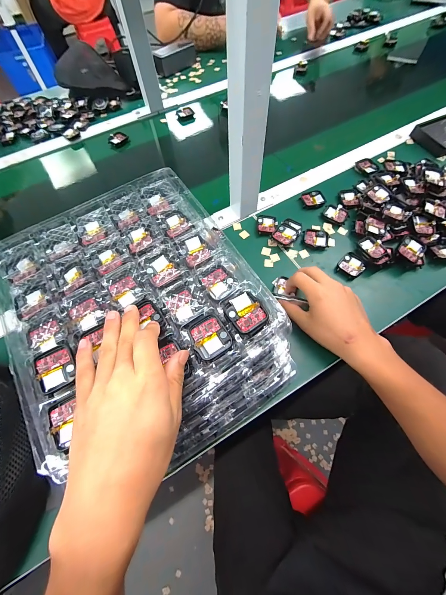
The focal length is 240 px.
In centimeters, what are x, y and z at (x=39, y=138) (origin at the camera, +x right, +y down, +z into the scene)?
(-47.0, -40.5, 61.6)

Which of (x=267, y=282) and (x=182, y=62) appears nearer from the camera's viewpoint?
(x=267, y=282)

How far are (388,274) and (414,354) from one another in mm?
141

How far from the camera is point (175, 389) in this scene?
21.2 centimetres

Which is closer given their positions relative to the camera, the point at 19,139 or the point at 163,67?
the point at 19,139

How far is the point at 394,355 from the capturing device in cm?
30.3

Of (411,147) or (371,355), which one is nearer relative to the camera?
(371,355)

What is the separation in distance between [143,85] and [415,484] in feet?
3.20

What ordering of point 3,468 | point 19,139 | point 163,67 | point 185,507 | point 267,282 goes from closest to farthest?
point 3,468 → point 267,282 → point 19,139 → point 163,67 → point 185,507

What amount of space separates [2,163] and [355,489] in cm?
101.0

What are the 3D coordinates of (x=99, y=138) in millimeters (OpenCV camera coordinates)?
(-322, -414, 629)

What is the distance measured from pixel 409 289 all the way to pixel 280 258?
219 millimetres

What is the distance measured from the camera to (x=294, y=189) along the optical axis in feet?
1.61

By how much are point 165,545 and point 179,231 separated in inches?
40.82

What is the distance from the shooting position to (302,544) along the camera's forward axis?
14.15 inches

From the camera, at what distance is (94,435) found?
17.6 centimetres

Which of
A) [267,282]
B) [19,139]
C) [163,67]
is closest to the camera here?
[267,282]

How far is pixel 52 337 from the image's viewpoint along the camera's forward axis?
266 millimetres

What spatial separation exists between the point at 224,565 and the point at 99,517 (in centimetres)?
37.8

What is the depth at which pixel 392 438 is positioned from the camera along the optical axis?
41.3cm

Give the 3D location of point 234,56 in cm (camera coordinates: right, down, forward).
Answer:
(1.3, -27.2, 27.2)

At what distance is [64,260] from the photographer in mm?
303

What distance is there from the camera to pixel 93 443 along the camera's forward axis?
17.3 cm
